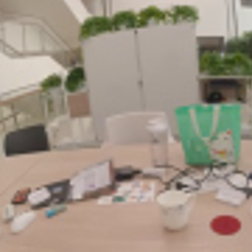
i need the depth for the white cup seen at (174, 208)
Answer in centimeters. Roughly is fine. I'd say 61 cm.
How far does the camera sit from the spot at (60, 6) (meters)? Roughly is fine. I'd estimate 6.16 m.
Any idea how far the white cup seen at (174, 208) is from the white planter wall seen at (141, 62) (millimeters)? Straight line: 2912 mm.
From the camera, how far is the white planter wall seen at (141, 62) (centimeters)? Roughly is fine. Roughly 331 cm from the viewpoint.
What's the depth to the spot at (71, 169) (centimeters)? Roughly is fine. It's roughly 126 cm from the lens.
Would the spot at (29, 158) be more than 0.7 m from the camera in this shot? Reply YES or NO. YES
